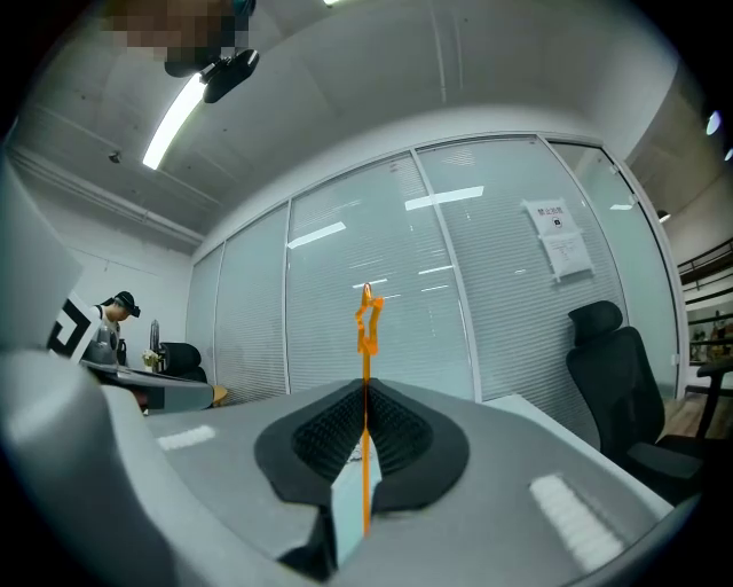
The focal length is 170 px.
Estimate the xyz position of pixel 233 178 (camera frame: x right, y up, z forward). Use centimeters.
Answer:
(-197.4, 168.9, 190.6)

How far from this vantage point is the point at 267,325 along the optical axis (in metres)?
1.194

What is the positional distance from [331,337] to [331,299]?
0.226 m

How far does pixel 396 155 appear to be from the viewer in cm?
110.7

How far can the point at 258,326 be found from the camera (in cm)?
122.9

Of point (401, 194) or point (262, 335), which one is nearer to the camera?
point (401, 194)

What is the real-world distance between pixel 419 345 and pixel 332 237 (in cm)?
86.2

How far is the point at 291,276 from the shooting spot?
119.6cm

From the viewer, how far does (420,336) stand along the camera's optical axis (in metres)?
0.821

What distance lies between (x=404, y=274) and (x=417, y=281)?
78mm

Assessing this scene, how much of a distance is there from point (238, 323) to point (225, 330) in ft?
0.887

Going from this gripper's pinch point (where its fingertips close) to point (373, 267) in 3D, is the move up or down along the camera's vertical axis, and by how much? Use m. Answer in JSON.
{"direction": "up", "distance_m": 0.196}

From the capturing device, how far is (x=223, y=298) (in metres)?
1.498

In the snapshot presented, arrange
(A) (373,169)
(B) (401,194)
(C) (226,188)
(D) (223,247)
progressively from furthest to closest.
(C) (226,188), (D) (223,247), (A) (373,169), (B) (401,194)

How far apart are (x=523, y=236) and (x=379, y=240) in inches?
32.65

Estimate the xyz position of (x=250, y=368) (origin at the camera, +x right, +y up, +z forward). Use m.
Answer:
(-0.946, -0.617, 1.189)

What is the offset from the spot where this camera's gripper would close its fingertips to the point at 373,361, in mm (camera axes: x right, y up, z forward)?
(44, -308, 764)

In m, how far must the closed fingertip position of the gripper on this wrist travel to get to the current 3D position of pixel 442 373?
0.812

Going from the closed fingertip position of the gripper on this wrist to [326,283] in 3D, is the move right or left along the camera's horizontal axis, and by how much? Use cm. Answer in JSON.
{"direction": "left", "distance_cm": 24.3}

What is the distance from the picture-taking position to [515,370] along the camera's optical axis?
0.634 meters

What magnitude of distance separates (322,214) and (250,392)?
1542 mm

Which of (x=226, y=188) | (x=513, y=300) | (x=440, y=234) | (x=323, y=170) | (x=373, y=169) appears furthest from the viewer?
(x=226, y=188)

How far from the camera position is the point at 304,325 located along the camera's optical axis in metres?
1.072

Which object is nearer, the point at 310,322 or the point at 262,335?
the point at 310,322

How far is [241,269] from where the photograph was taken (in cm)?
146.7

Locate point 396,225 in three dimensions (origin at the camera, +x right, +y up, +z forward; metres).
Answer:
(0.180, 0.402, 0.989)

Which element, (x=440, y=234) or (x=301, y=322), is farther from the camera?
(x=301, y=322)
